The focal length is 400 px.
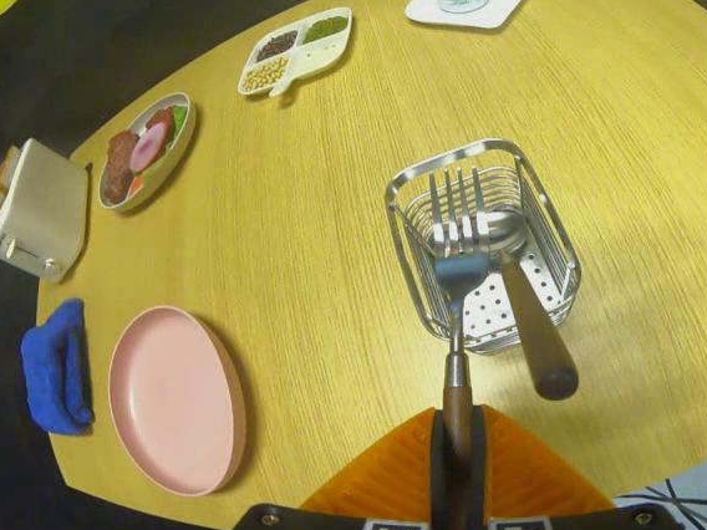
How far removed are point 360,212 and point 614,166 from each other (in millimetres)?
209

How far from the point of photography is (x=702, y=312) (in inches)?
7.23

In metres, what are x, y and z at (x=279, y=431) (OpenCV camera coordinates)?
(-0.069, 0.153, 0.299)

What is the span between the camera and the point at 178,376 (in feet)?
1.17

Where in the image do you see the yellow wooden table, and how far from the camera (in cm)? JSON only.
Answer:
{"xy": [677, 163], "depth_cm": 22.0}

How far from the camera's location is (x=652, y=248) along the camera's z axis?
0.21 metres

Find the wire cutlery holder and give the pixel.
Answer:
[407, 219]

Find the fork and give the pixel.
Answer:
[463,271]

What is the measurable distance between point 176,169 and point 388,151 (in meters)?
0.32

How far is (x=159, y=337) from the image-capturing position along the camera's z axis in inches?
14.96

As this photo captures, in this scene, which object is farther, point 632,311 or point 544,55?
point 544,55

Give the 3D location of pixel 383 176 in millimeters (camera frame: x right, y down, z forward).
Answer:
(24, -87, 335)

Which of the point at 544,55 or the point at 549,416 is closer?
the point at 549,416

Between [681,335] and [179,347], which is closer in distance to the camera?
[681,335]

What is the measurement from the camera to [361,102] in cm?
38.4

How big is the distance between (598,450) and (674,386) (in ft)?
0.23

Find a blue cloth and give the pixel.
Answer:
(56, 368)

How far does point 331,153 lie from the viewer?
14.69 inches

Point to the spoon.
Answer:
[537,330]

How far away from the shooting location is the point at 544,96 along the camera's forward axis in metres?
0.29

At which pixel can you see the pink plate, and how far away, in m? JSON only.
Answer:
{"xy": [172, 399], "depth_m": 0.353}

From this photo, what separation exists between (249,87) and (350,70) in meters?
0.15

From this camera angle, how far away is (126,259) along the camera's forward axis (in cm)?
47.0
